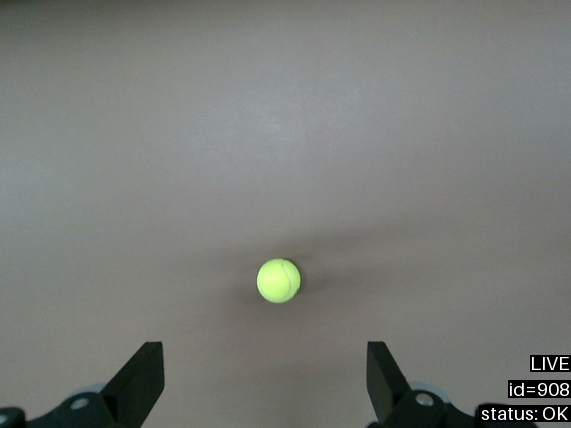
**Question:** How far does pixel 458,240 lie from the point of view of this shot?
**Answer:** 0.526 m

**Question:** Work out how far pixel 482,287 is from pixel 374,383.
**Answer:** 0.483 m

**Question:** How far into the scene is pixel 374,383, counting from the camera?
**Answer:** 0.137 m

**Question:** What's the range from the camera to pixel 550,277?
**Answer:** 0.529 m

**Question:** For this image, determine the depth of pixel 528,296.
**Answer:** 0.536 m

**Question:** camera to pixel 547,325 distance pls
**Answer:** 0.540 m

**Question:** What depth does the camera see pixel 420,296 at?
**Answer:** 0.541 m

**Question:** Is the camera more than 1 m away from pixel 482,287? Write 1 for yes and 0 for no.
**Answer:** 0

